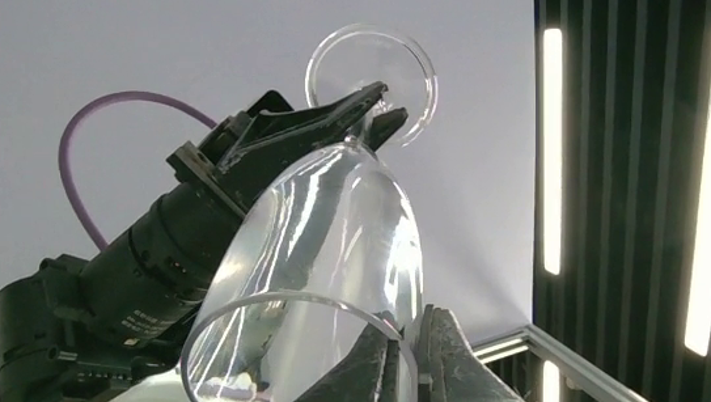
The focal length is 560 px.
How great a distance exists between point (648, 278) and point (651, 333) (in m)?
0.237

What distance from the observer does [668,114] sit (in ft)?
6.458

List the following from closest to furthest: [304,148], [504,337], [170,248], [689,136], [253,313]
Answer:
[253,313] < [304,148] < [170,248] < [504,337] < [689,136]

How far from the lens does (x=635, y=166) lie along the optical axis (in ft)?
7.224

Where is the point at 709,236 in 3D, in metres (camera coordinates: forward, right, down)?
(1.888, 1.276, 0.122)

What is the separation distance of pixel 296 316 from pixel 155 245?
0.612ft

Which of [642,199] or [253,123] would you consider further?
[642,199]

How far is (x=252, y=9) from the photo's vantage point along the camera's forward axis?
758mm

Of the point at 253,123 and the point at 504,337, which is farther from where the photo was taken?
the point at 504,337

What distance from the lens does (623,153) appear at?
225.5 cm

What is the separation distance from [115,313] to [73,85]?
0.486 metres

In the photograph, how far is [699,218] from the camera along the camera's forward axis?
191.0 cm

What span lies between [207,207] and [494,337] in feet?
2.693

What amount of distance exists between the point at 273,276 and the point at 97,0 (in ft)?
2.277

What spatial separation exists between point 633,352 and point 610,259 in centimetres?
43.7

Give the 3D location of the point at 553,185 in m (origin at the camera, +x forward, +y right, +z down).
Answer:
(2.801, 1.013, -0.083)

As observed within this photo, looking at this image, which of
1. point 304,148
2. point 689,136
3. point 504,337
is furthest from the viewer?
point 689,136

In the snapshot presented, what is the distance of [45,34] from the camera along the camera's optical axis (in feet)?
2.301

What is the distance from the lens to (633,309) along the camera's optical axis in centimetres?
235.2

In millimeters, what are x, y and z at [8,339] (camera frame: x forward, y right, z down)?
(332, -193, 78)

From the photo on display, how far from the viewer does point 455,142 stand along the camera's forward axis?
2.888 feet

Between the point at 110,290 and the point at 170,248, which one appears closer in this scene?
the point at 170,248

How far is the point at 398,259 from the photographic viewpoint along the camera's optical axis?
140 mm
